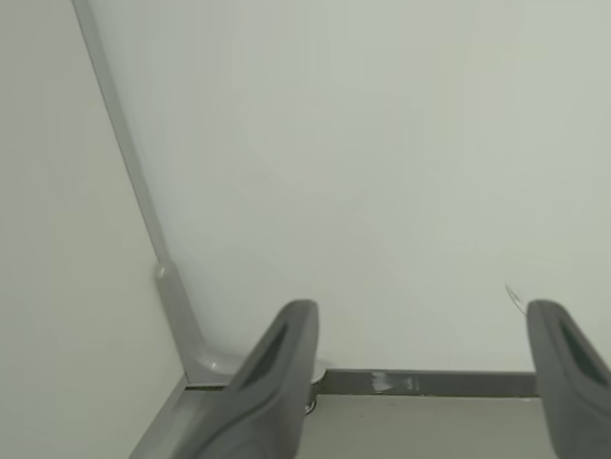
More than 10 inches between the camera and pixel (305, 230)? yes
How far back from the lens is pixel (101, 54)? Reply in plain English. About 28.7 inches from the camera.
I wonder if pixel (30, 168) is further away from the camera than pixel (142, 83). no
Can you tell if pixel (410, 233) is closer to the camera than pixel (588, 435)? no
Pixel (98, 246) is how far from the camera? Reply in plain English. 28.0 inches from the camera.
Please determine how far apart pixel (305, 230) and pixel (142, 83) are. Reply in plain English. It comes to 10.9 inches.
